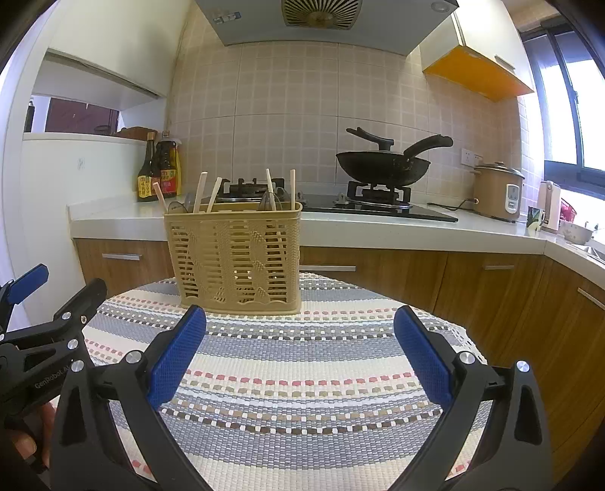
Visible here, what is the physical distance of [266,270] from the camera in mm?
293

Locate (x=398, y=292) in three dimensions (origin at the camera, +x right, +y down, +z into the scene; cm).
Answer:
(21.6, 10.5, 48.3)

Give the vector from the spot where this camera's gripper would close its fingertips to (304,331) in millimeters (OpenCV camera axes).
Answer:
(2, 72, 152)

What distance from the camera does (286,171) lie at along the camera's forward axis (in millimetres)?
962

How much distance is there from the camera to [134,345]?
22.1cm

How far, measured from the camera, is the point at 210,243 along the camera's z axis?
27.8 centimetres

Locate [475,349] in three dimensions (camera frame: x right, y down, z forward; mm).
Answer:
(235, 141, 227)

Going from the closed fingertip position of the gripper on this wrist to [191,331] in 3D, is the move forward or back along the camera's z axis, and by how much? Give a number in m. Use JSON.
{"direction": "back", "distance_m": 0.038}

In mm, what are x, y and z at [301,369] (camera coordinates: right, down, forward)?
(0, 130, 220)

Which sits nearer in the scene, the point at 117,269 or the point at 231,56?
the point at 117,269

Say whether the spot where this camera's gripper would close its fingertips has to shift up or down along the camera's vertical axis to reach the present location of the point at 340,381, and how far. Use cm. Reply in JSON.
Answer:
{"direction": "down", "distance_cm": 10.1}

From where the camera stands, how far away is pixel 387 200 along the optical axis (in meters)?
0.66

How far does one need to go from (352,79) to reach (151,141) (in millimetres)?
886

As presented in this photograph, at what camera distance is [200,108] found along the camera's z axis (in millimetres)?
864

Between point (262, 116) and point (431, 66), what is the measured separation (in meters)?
0.84

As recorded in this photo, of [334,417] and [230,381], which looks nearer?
[334,417]

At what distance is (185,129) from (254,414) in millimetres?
1120

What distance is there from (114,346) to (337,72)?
3.841 ft

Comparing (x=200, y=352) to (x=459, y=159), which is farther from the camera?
(x=459, y=159)

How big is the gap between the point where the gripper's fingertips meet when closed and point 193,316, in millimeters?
61

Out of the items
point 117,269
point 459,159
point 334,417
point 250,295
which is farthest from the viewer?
point 459,159

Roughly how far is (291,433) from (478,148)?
139.0 centimetres

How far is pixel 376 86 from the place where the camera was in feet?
2.75

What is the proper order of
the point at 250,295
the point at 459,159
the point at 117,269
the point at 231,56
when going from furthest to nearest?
the point at 459,159 → the point at 231,56 → the point at 117,269 → the point at 250,295

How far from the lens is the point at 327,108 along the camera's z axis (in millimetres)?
879

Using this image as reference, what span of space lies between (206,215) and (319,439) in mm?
265

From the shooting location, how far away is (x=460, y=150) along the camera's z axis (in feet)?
2.99
